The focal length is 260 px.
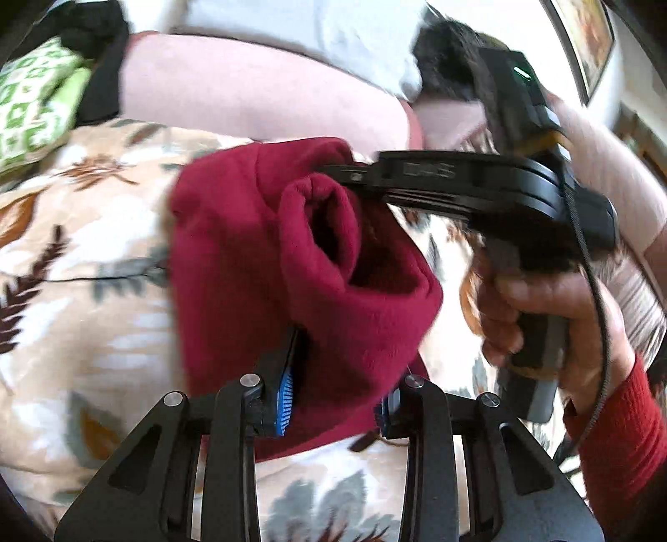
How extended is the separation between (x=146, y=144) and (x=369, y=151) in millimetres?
430

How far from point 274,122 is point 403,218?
297 millimetres

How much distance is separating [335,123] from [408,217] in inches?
9.08

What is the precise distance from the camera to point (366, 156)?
49.9cm

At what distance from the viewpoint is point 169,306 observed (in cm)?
18.5

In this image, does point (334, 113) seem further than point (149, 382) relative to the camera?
Yes

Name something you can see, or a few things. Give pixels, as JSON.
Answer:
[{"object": "dark red fleece garment", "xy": [259, 267]}, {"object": "leaf-print blanket", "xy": [84, 259]}]

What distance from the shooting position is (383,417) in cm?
6.9

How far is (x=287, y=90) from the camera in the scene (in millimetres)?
367

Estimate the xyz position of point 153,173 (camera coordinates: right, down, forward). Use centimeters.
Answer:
(-20.8, -11.7, 23.4)

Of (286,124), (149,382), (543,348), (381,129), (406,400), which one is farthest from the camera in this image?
(381,129)

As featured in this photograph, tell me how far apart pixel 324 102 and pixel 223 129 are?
0.195 meters

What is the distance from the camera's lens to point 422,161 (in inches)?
3.34

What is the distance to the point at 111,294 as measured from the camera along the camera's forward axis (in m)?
0.162

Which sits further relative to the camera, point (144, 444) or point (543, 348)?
point (543, 348)

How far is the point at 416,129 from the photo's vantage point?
1.841ft

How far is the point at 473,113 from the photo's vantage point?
555 millimetres

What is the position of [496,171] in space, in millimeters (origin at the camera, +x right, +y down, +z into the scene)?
(55, -34, 67)
